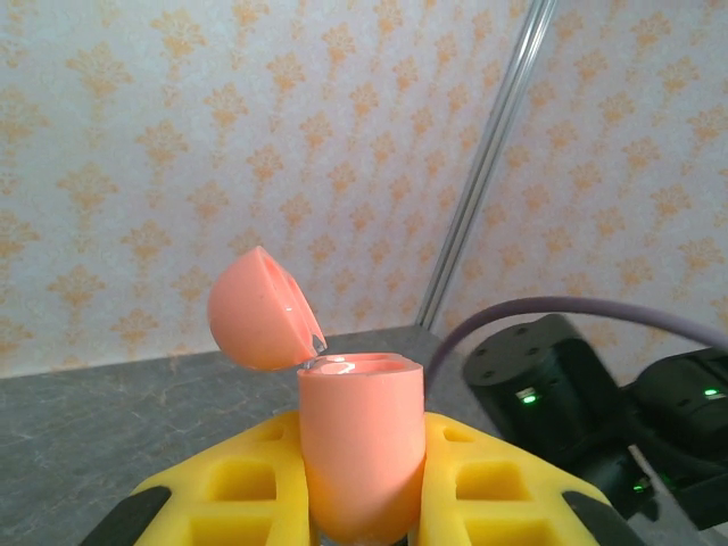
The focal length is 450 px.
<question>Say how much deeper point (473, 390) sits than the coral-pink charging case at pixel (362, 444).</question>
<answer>My estimate is 7.3 inches.</answer>
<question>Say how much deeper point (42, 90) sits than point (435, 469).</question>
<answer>My estimate is 14.7 inches.</answer>
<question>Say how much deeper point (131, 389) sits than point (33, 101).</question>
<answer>My estimate is 4.0 inches.</answer>
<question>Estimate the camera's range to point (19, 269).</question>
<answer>19.3 inches.</answer>
